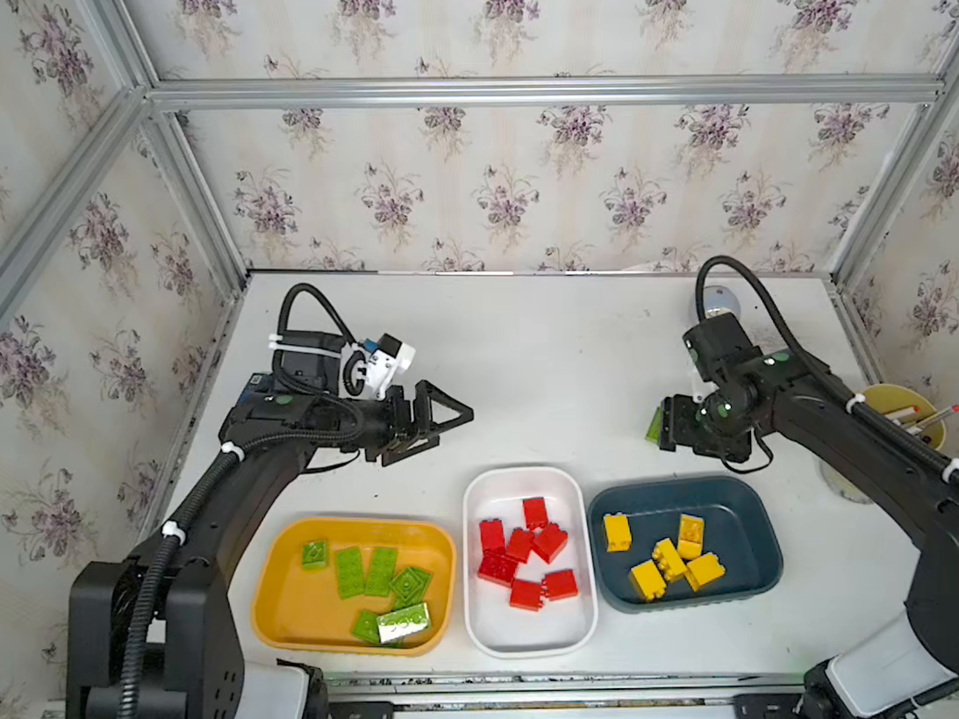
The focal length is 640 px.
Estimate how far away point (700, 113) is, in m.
1.070
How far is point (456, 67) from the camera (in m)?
1.016
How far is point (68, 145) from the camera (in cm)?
83.0
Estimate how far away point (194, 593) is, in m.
0.417
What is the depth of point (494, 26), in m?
0.968
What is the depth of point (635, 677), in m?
0.812
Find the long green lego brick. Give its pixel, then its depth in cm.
(350, 562), 86.6 cm
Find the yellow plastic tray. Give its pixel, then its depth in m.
(297, 607), 0.833 m
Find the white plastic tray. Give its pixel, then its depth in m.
(530, 529), 0.899 m
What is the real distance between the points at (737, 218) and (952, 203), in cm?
34.1
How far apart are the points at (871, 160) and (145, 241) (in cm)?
120.0
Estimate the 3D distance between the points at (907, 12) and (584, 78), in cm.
47.3
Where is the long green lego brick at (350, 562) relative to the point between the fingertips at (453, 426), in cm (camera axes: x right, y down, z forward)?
-14.5, 19.2, 5.9
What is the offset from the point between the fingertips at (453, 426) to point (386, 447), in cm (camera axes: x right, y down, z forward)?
-6.7, 1.3, -8.0
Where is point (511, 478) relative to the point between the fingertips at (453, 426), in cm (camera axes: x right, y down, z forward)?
7.2, 8.6, 9.7
